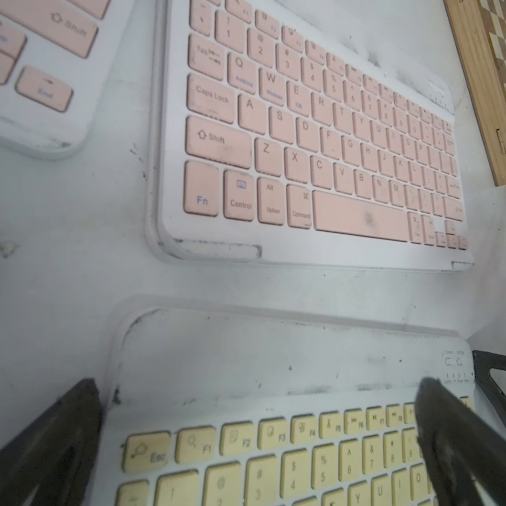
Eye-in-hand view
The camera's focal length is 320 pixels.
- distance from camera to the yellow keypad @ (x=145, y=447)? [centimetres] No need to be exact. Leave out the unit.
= 10
